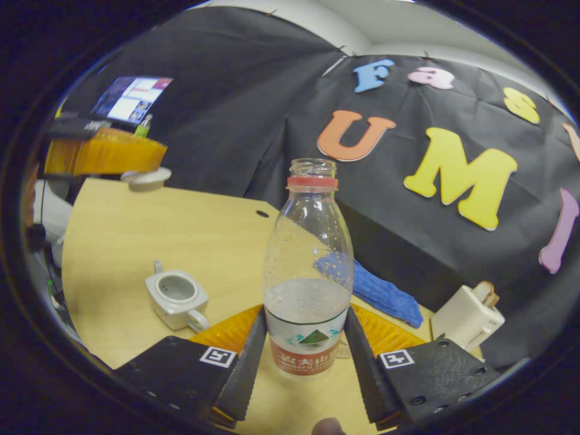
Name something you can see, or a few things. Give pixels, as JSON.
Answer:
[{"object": "teapot lid", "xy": [146, 179]}, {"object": "water bottle", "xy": [308, 272]}]

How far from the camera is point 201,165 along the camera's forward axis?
3.134 feet

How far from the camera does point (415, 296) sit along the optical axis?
481 millimetres

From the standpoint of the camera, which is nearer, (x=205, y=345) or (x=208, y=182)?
(x=205, y=345)

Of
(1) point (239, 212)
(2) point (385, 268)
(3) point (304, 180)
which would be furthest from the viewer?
(1) point (239, 212)

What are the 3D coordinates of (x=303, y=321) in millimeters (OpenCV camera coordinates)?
(6, 69, 98)

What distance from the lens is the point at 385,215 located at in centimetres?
59.1

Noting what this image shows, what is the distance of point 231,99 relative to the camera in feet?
2.766

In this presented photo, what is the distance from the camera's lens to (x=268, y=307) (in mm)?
110

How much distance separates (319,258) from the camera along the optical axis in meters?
0.100

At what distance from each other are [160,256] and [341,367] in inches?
16.93

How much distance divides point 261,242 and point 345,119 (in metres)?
0.755

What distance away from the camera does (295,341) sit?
10.1cm

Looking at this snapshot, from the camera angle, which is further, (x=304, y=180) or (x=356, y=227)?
(x=356, y=227)

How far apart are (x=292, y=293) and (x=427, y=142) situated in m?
0.744

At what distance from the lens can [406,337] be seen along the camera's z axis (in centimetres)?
7.3

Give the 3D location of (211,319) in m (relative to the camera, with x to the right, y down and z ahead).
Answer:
(-0.122, 0.171, 0.235)

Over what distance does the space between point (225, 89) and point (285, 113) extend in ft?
1.429
